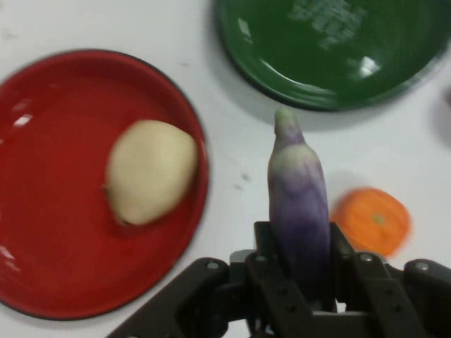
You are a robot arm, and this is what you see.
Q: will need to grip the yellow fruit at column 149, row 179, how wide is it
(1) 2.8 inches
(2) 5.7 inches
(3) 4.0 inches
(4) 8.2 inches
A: (1) 2.8 inches
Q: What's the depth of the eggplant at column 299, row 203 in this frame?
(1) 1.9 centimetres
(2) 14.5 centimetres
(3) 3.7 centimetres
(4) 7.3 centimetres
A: (2) 14.5 centimetres
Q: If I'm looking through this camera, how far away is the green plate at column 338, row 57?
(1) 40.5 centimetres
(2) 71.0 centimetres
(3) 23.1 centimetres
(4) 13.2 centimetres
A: (1) 40.5 centimetres
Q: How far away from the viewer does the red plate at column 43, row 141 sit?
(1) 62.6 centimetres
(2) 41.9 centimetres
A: (2) 41.9 centimetres
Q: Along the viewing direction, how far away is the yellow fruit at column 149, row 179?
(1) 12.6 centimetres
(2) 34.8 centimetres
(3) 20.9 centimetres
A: (2) 34.8 centimetres
